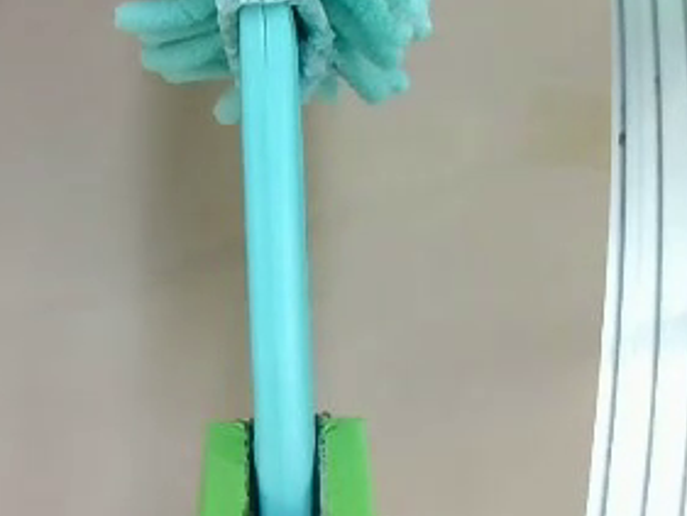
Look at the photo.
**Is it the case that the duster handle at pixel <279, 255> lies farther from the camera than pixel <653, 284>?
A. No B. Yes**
A.

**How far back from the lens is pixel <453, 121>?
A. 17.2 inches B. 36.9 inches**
A.

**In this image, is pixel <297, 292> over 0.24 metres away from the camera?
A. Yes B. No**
B.

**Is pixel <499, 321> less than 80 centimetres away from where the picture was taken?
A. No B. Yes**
B.

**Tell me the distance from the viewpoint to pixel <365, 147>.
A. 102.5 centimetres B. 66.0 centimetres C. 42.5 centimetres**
C.

